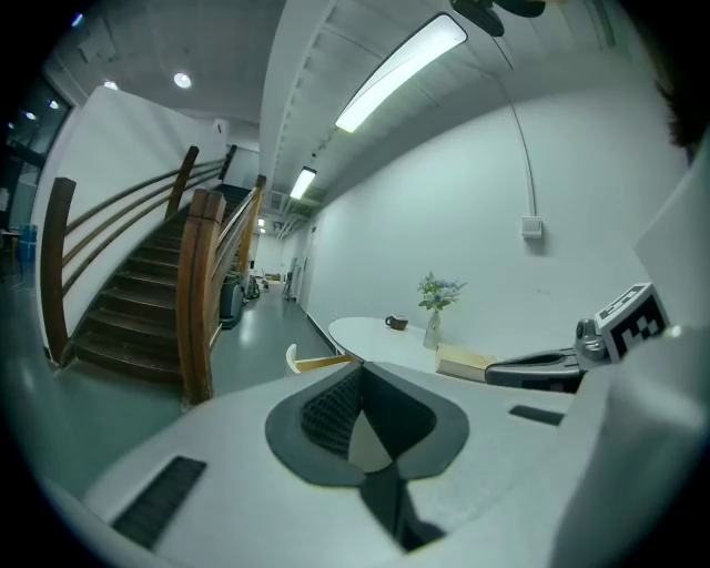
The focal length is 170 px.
[request] the point at [321, 361] or the surface at [325, 351] nearer to camera
Return JSON.
[reply] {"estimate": "point at [321, 361]"}
[request] Please report the distance between the lens and the surface at [498, 229]. Use mm. Return JSON.
[reply] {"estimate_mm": 663}
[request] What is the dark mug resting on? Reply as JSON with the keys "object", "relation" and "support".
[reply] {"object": "dark mug", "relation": "on", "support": "white table"}
[request] Camera-to-surface at [483, 251] range in mm? Return JSON.
[reply] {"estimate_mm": 730}
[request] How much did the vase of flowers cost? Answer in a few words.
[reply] Can't tell from the photo.
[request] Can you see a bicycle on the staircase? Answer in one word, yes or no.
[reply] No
